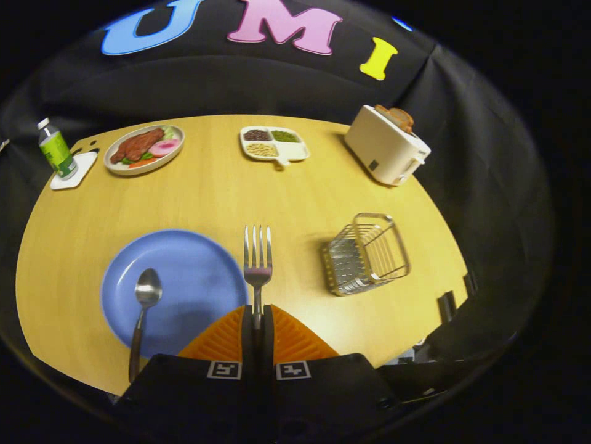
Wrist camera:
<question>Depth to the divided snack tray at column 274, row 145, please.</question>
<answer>444 millimeters</answer>
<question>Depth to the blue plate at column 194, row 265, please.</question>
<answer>238 millimeters</answer>
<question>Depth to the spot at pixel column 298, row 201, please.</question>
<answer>372 millimeters</answer>
